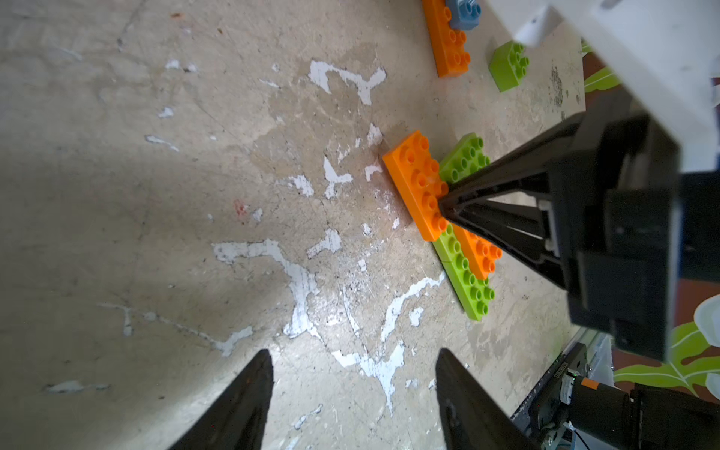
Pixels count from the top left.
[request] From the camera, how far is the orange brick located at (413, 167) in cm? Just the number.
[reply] 16.4
